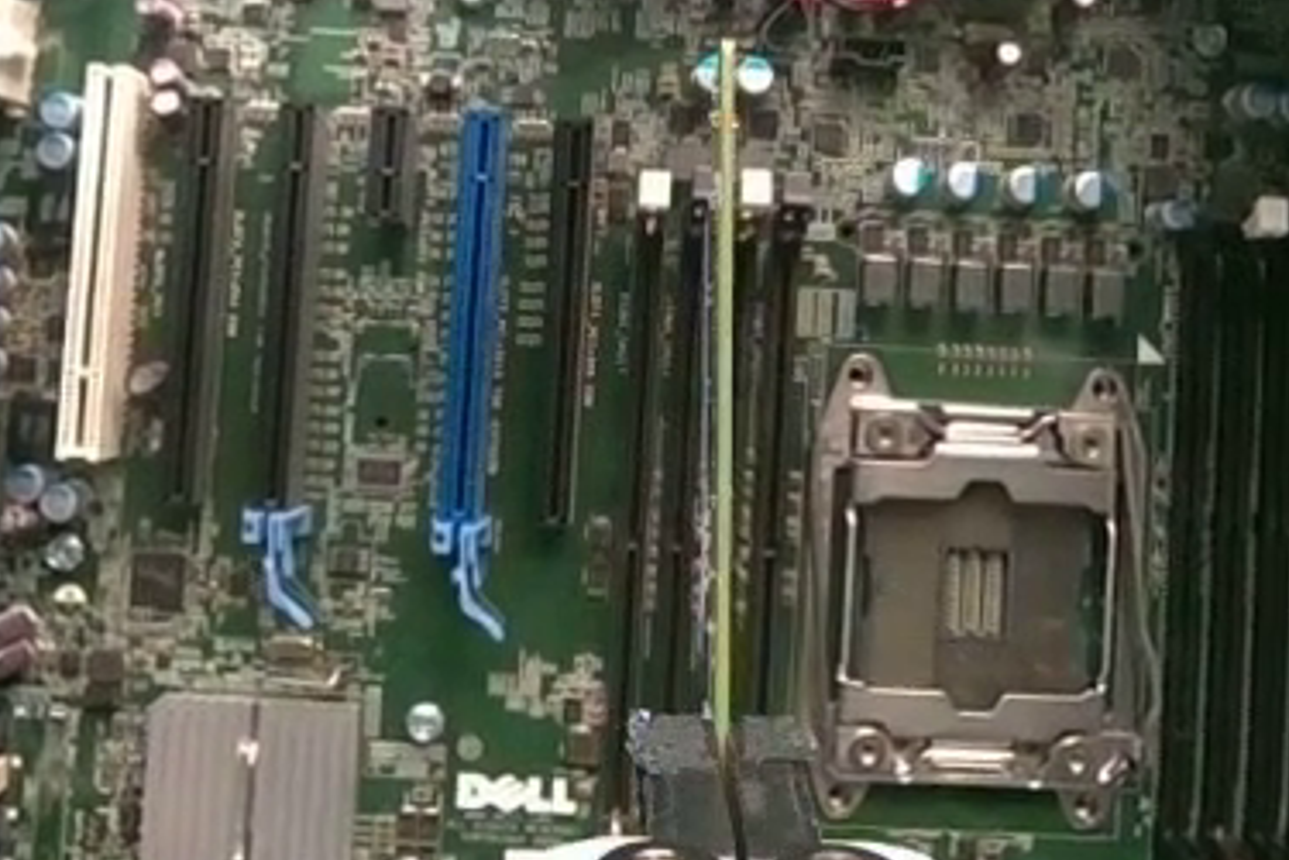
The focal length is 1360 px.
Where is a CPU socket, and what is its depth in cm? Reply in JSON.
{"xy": [974, 579], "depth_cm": 30.3}
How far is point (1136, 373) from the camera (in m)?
0.309
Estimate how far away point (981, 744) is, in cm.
29.9
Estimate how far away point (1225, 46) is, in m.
0.314
